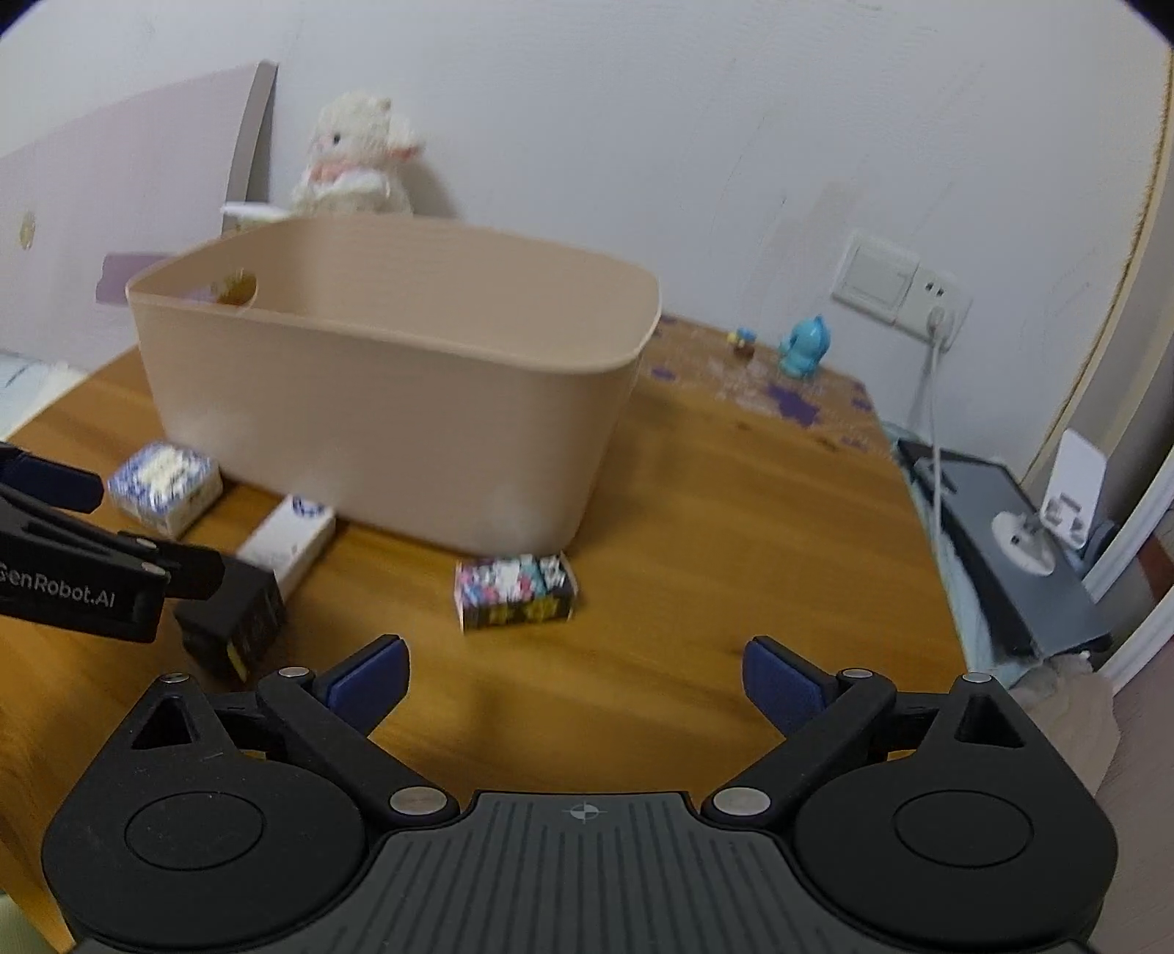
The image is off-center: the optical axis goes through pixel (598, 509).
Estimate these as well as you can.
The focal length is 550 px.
so where's the small blue figurine relative to the camera? x, y, z please, in m, axes x forward, y right, z up.
Answer: (0.540, 0.235, 0.169)
